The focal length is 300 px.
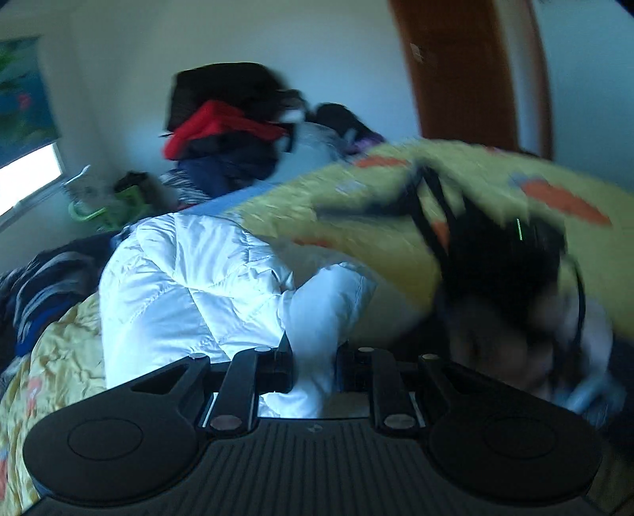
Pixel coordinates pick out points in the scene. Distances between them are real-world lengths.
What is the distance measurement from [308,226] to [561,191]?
49.7cm

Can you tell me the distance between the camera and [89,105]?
1847 mm

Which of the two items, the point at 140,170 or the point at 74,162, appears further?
the point at 140,170

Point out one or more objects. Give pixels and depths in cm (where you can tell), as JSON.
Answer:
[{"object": "brown door", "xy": [472, 72], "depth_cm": 159.3}, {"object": "yellow patterned bedspread", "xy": [370, 241], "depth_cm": 43.5}, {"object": "small white quilted puffer jacket", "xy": [190, 286]}]

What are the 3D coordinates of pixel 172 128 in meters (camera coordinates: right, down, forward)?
(-0.877, -0.841, 1.571)

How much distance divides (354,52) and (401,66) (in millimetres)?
339

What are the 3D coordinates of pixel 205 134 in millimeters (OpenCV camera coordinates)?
(-573, -681, 1395)

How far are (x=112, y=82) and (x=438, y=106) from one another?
267.1 centimetres

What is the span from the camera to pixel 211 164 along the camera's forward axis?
140.9cm

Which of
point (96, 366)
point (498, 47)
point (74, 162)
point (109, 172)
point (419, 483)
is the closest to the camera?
point (419, 483)

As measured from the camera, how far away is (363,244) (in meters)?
0.43

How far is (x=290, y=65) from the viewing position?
171.0 centimetres

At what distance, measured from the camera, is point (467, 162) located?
59.2 cm

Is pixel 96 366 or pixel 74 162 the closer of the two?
pixel 96 366

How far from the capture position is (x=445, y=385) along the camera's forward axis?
73 millimetres

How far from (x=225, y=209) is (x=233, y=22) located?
178.3cm

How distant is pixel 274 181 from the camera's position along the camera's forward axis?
5.335 ft

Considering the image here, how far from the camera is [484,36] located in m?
1.40
